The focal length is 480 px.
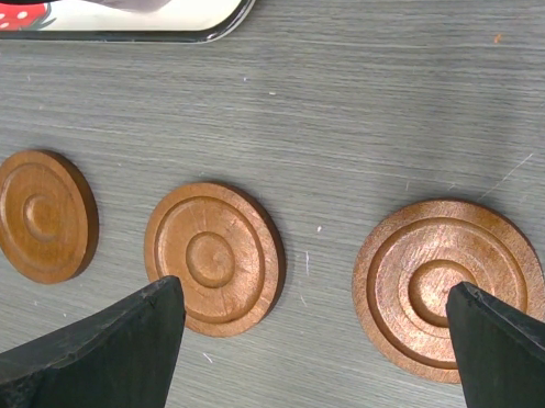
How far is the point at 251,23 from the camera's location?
31.0 cm

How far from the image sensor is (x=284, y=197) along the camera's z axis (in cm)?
31.3

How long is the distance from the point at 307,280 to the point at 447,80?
150mm

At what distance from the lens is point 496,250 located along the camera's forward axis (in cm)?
24.6

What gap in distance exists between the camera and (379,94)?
0.909ft

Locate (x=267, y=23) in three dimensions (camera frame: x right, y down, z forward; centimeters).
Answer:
(-0.2, -11.2, 30.4)

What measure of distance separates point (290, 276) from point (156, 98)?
15.7cm

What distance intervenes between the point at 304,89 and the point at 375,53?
0.048 meters

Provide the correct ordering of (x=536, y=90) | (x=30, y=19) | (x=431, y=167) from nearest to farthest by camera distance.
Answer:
(x=536, y=90), (x=431, y=167), (x=30, y=19)

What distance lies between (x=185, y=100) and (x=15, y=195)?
179mm

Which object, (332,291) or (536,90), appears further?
(332,291)

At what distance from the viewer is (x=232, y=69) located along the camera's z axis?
31.9cm

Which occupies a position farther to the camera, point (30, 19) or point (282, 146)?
point (30, 19)

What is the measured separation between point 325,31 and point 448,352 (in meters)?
0.205

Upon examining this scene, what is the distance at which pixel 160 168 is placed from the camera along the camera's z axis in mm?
355

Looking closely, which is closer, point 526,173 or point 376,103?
point 526,173

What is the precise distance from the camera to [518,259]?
0.240 m

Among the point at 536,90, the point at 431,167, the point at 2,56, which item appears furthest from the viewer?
the point at 2,56

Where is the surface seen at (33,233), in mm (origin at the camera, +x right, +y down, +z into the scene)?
(-196, 25, 413)

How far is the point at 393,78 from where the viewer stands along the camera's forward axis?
0.892 ft

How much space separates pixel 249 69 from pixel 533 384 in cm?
26.8

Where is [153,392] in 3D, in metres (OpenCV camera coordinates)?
(-0.031, 0.049, 0.124)

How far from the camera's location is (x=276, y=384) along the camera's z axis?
1.095 ft
